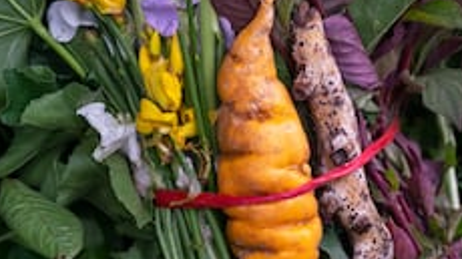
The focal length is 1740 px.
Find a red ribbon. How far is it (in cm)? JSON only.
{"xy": [268, 197], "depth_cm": 62.5}
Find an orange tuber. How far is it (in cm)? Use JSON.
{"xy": [264, 165], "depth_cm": 62.5}
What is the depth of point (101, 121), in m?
0.648
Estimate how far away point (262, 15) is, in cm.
63.1
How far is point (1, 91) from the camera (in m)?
0.677
